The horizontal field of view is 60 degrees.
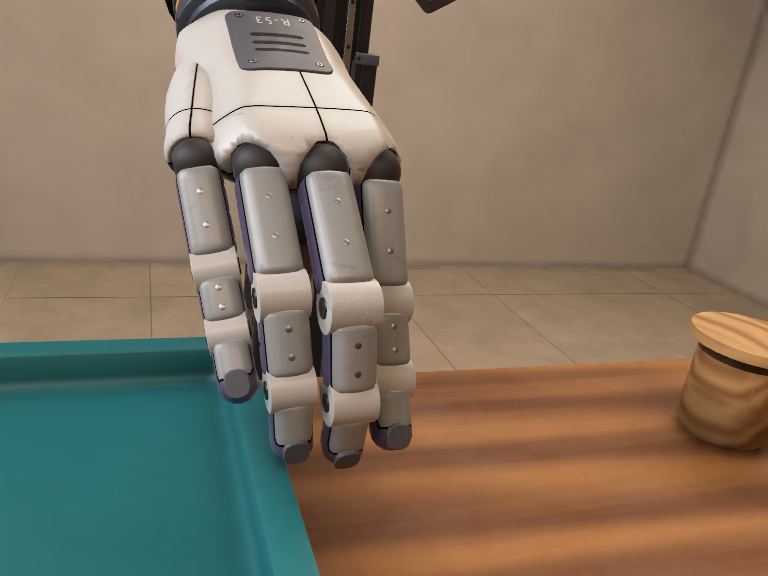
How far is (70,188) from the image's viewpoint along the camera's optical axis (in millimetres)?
2431

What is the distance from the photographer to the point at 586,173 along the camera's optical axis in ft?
10.231

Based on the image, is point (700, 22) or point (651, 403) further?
point (700, 22)

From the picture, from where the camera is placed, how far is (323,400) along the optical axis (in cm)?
20.1

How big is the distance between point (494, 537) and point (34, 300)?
2.267 metres

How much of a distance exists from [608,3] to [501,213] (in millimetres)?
990

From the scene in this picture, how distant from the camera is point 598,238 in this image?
3.284 meters

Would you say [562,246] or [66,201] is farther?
[562,246]

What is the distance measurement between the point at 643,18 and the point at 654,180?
0.765 m

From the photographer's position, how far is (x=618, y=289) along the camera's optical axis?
305.2 centimetres

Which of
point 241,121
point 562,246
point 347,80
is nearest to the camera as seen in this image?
point 241,121

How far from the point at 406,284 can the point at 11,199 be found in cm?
256.4

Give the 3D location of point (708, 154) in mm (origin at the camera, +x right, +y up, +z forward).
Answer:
(1614, 664, 3305)

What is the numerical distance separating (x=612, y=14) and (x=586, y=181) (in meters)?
0.729

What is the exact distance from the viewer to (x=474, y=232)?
3.045 m

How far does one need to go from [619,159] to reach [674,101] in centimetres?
36.7

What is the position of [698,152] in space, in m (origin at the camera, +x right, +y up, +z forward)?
(1.553, 0.669, 3.281)

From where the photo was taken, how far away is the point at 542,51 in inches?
110.94

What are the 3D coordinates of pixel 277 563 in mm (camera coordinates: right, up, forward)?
(-27, -69, 166)

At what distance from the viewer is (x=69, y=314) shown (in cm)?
211.4

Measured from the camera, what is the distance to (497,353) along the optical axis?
224.3cm

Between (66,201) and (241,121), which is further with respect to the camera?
(66,201)

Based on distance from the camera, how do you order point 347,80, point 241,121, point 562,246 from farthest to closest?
point 562,246, point 347,80, point 241,121
